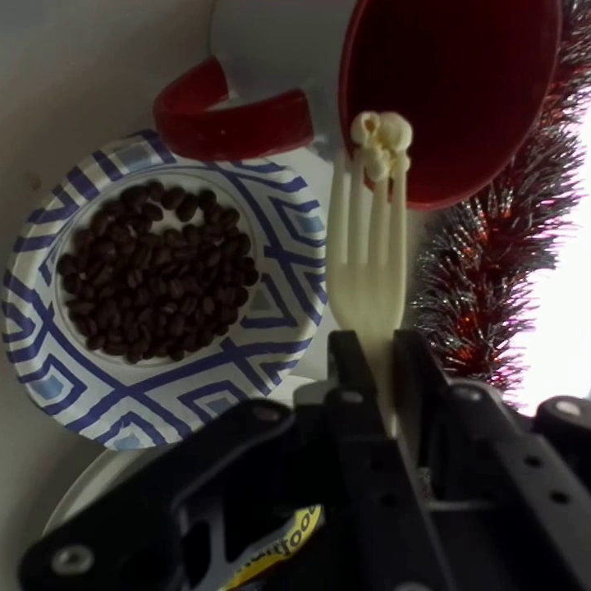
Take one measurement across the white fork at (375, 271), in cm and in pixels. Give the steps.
Actual size: about 2.4 cm
Edge pixels: (327, 270), (407, 273)
Apparent size = sqrt((407 - 327)^2 + (273 - 270)^2) = 80 px
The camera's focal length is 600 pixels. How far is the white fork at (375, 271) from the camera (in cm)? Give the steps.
Distance = focal length * actual size / apparent size = 600 * 2.4 / 80 = 18.0 cm
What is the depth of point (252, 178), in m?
0.266
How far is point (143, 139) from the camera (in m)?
0.227
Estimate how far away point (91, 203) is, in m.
0.251
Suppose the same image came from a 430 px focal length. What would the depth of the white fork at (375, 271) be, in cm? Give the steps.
Distance = focal length * actual size / apparent size = 430 * 2.4 / 80 = 12.9 cm
